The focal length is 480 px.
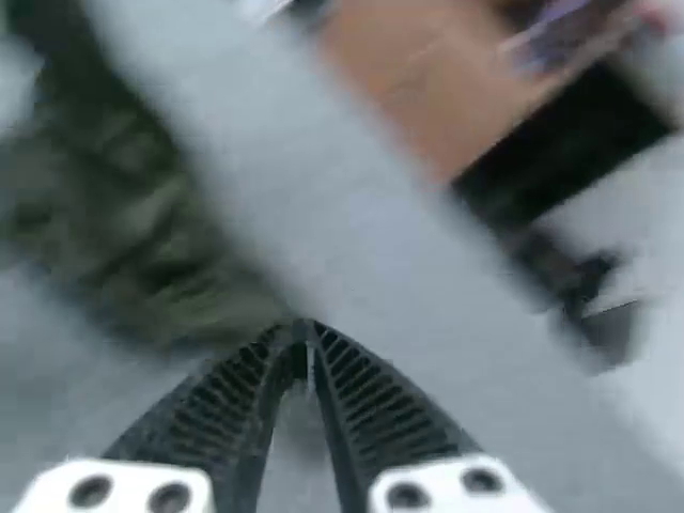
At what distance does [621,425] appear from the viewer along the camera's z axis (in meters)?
0.502

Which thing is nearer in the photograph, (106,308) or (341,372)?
(341,372)

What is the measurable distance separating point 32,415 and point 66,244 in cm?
11.1

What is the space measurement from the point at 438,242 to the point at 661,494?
1.110 ft

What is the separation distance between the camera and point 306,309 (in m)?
0.395

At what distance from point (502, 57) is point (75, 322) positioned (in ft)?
3.504

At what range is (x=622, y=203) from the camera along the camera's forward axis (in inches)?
60.65

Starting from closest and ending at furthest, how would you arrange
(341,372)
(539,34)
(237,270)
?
(341,372)
(237,270)
(539,34)

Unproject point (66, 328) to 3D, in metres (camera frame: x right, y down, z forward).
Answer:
(-0.174, 0.051, 0.315)

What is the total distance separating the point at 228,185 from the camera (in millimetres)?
417

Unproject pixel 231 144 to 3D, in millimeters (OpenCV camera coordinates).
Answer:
(-95, -95, 438)

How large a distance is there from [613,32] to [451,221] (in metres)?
0.829

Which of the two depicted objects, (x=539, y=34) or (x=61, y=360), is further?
(x=539, y=34)

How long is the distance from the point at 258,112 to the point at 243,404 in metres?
0.410

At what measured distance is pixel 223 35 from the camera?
0.492 m

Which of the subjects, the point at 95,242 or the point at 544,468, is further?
the point at 544,468

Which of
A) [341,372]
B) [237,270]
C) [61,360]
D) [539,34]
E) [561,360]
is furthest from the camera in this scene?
[539,34]

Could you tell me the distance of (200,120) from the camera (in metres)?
0.436

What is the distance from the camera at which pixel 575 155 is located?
1.531m

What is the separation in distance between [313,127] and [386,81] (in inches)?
32.06

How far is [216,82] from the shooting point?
462 millimetres

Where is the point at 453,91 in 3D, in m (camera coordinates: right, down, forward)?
(0.282, -0.381, 1.173)

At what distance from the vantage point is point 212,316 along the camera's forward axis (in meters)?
0.358
